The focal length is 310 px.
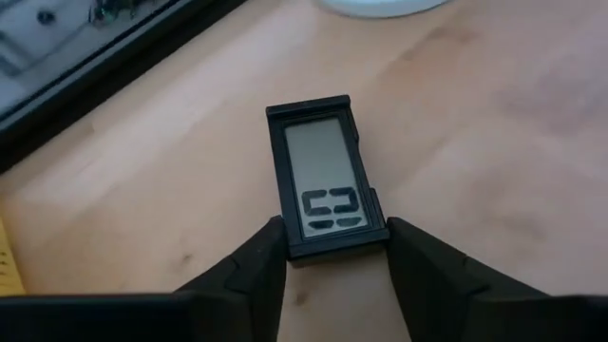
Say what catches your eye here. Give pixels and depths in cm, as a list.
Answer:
- grey display [325,178]: 10.5 cm

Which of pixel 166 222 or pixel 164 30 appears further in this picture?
pixel 164 30

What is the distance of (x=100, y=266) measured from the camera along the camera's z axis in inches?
5.06

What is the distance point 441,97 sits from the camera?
0.432 feet

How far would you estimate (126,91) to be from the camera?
17.9 cm

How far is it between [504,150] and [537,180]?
0.049 feet

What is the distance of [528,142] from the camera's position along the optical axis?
11.4 cm

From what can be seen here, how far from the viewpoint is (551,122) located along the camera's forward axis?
116mm

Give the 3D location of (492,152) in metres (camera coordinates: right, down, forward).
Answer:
(0.070, -0.008, 0.116)

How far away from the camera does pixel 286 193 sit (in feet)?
0.34

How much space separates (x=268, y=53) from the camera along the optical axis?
16.8cm

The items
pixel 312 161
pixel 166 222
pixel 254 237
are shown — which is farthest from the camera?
pixel 166 222

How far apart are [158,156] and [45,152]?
2.97 inches

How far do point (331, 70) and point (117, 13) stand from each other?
14.4cm

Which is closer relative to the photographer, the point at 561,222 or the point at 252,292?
the point at 252,292

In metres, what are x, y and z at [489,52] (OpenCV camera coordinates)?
(0.082, -0.055, 0.137)

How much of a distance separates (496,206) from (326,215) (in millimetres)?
60

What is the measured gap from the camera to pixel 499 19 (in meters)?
0.14
